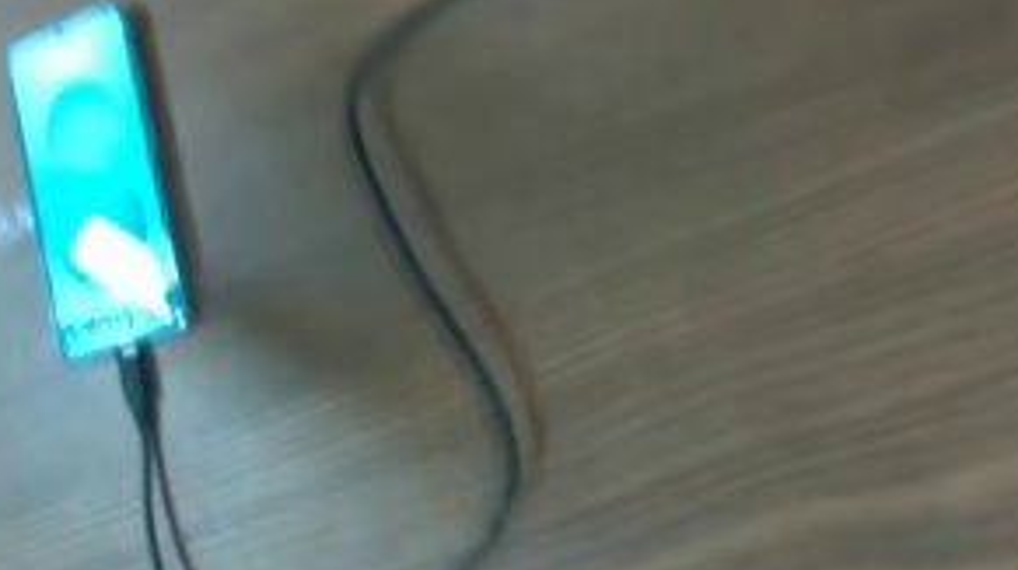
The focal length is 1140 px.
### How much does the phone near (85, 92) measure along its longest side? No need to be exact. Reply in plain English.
15 cm.

